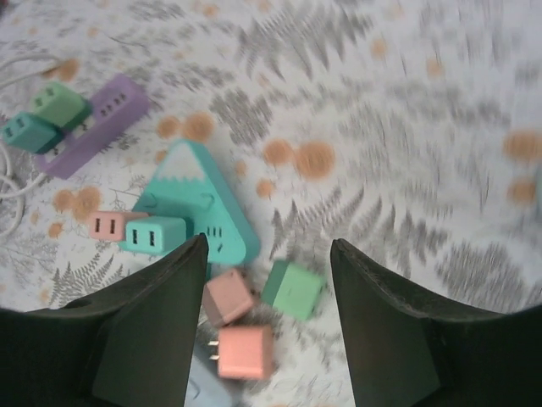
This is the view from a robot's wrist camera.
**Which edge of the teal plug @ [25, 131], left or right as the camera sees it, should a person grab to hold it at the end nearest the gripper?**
right

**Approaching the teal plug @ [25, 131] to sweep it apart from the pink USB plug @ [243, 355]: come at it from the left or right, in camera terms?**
right

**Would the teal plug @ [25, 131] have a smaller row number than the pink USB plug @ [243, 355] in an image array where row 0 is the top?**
yes

